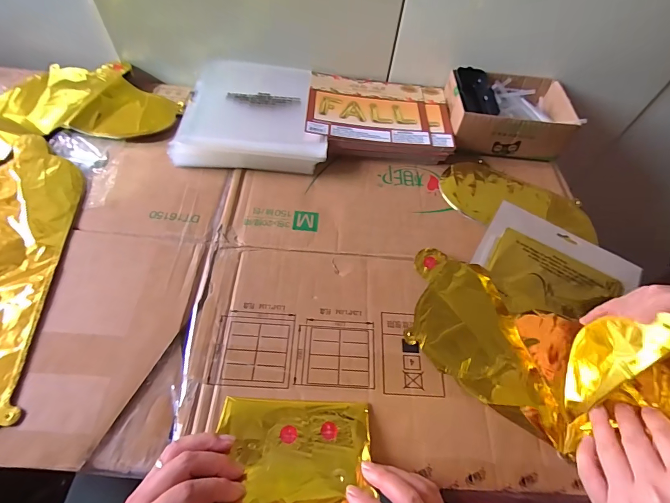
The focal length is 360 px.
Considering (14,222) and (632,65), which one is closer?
(14,222)

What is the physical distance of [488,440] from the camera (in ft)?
1.172

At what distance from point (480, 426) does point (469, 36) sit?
0.669 m

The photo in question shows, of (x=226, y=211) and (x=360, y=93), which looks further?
(x=360, y=93)

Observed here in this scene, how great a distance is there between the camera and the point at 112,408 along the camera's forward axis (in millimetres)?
346

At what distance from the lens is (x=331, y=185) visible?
0.531 metres

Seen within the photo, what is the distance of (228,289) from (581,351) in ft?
1.219

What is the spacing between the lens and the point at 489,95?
588mm

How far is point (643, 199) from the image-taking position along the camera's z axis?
0.747 metres

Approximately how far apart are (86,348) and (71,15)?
1014 millimetres

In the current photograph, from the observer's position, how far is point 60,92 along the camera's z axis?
58.5 cm

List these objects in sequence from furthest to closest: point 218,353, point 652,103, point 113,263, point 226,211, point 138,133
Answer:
1. point 652,103
2. point 138,133
3. point 226,211
4. point 113,263
5. point 218,353

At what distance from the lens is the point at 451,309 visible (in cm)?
41.8

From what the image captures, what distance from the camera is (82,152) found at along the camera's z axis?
535mm

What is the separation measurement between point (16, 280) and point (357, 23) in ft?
2.063

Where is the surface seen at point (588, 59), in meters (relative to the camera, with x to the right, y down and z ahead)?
(0.452, -0.343, 0.634)

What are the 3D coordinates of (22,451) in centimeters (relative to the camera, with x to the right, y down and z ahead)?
(-28.5, 18.2, 32.4)

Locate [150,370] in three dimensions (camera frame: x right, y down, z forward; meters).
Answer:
(-0.191, 0.124, 0.368)

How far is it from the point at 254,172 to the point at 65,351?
320 mm

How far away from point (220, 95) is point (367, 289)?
41.0 centimetres

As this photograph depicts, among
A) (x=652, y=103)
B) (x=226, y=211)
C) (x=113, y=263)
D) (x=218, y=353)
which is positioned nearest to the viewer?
(x=218, y=353)

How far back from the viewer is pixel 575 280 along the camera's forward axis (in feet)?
1.487

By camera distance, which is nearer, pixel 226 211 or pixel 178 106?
pixel 226 211
